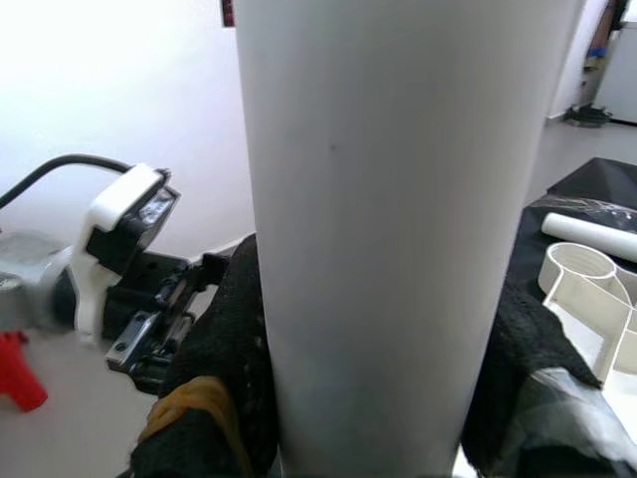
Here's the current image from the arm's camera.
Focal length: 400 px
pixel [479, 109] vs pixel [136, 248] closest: pixel [479, 109]
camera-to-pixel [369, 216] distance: 0.053 metres
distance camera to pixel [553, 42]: 0.049 metres
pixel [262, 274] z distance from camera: 0.059 metres
